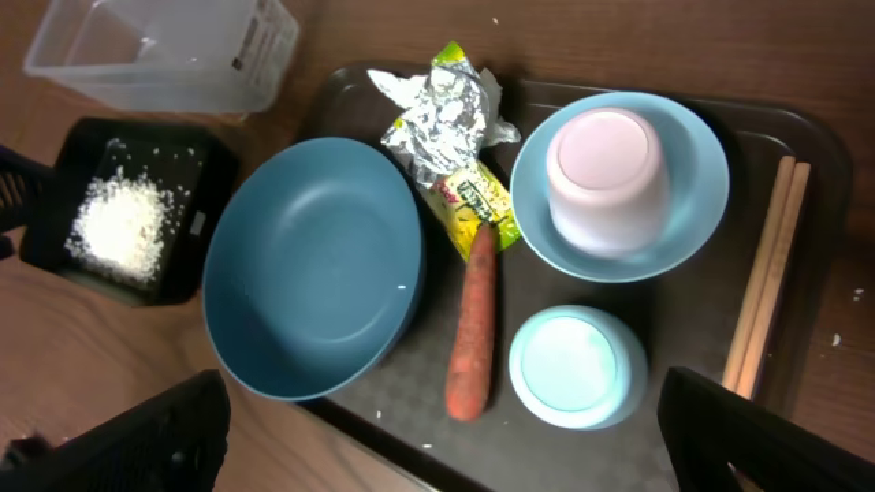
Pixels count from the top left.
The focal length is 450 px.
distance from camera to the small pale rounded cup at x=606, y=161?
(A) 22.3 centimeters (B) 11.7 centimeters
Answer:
A
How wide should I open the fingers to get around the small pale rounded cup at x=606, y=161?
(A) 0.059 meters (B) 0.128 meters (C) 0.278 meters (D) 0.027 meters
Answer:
A
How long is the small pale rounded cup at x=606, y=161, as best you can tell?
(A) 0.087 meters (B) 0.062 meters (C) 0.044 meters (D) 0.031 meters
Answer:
A
